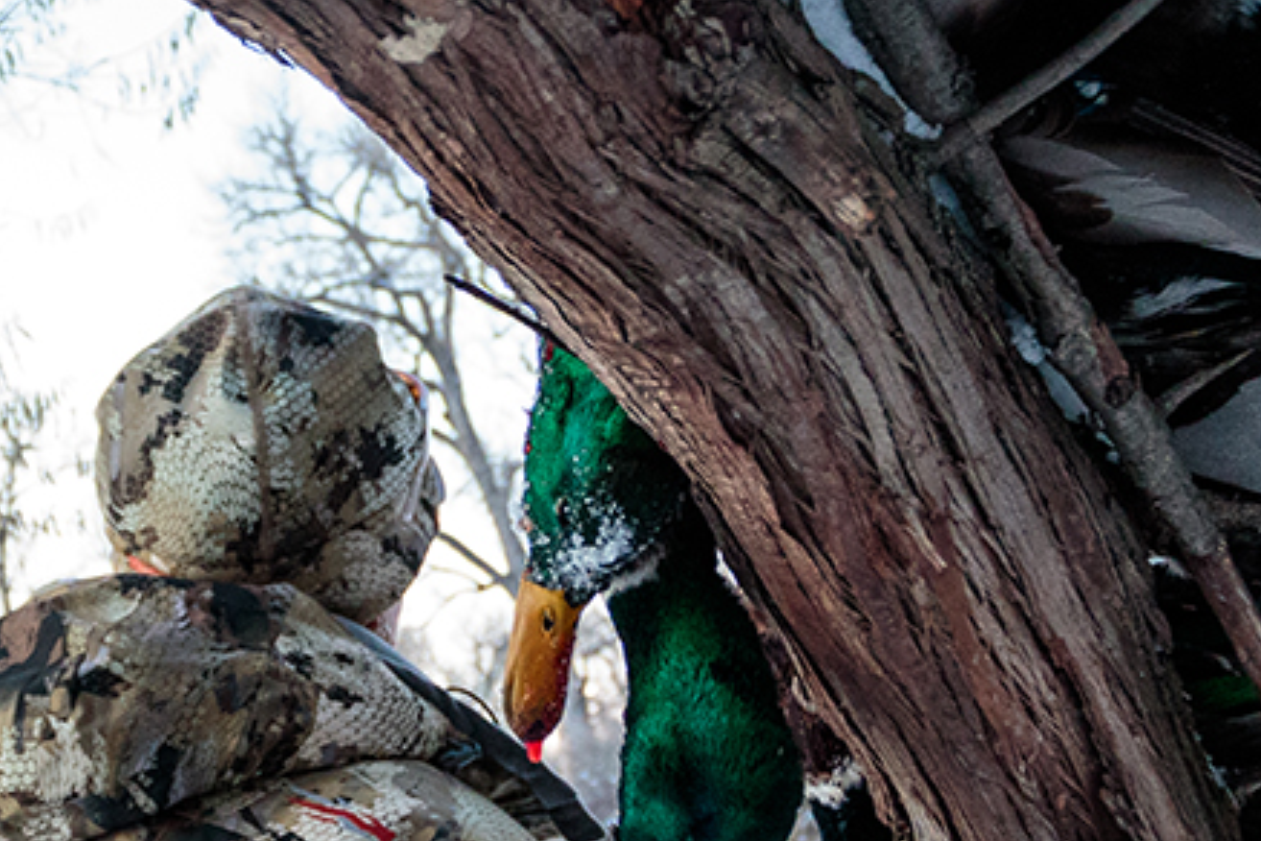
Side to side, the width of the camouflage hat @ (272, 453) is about 24 cm.
